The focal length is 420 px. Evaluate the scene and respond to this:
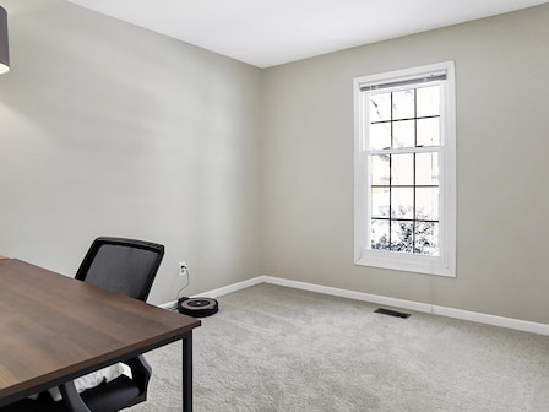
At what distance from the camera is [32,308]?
4.80 ft

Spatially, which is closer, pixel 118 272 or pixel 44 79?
pixel 118 272

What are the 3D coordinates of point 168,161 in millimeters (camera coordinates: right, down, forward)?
(-991, -421, 3876)

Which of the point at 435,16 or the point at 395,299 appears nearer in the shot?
the point at 435,16

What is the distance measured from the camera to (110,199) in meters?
3.43

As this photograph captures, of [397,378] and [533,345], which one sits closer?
[397,378]

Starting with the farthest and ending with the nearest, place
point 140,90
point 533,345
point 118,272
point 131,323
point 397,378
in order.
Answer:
1. point 140,90
2. point 533,345
3. point 397,378
4. point 118,272
5. point 131,323

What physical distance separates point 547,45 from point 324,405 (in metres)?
3.03

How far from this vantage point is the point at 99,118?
11.0ft

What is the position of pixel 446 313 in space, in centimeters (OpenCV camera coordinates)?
(151, 94, 372)

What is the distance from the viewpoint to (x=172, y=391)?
95.3 inches

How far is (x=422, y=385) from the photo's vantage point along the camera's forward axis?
97.8 inches

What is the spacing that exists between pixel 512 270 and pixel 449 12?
2.13 metres

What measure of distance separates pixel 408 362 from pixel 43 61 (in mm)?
3294

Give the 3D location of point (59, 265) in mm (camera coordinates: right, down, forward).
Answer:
(-1598, 438, 3117)

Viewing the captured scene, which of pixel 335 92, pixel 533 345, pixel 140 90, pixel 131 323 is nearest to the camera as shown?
pixel 131 323

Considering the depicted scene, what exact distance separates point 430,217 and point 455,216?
26cm

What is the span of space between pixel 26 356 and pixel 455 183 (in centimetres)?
341

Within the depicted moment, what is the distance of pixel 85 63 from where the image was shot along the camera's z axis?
3.22 metres

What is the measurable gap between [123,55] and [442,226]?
10.3 feet

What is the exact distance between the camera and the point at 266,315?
3746 millimetres

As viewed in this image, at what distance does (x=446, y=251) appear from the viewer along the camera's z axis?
372 cm

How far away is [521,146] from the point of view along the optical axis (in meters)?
3.28
